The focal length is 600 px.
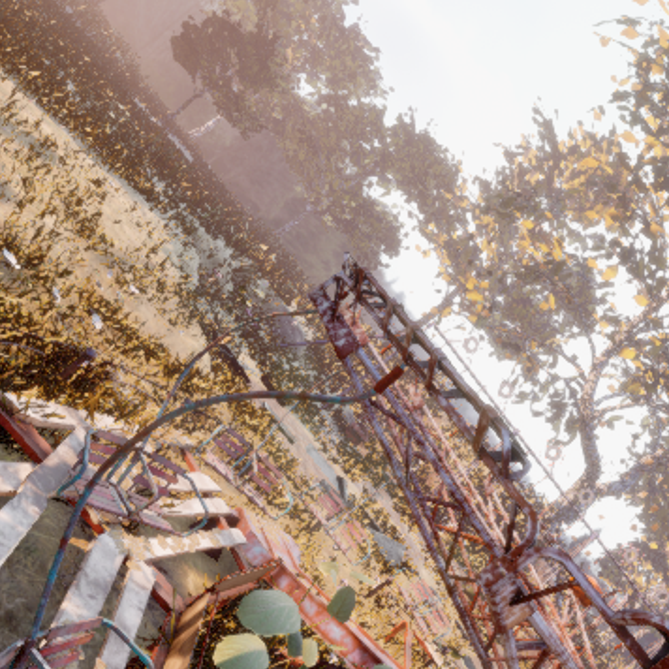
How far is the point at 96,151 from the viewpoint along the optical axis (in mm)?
18515

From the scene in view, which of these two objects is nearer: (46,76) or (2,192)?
(2,192)

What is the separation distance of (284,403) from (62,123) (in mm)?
9357

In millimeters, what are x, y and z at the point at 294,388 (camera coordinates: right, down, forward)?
(-1452, 2277, 24396)

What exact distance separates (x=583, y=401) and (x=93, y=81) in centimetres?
2893

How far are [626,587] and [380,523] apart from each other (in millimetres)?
50668

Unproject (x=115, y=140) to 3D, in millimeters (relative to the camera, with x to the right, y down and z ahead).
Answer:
(-6266, -5522, 20648)

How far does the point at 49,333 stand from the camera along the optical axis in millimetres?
9639

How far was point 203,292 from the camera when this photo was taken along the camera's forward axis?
2254cm

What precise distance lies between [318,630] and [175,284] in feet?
33.6

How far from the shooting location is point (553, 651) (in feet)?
8.23

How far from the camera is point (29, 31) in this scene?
22.5 m

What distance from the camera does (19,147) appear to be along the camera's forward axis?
14.4 meters

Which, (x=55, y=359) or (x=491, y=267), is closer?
(x=55, y=359)

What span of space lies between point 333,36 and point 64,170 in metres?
53.5

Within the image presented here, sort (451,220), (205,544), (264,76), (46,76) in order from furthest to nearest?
1. (451,220)
2. (264,76)
3. (46,76)
4. (205,544)

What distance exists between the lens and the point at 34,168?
45.7ft

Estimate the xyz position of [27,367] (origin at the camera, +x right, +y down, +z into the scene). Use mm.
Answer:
(-3573, 490, 7922)

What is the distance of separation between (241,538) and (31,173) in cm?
943

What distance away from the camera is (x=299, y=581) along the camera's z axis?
25.6 ft

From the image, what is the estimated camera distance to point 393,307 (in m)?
3.06

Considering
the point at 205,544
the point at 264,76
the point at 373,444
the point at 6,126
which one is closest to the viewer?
the point at 205,544

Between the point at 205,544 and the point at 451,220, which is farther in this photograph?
the point at 451,220
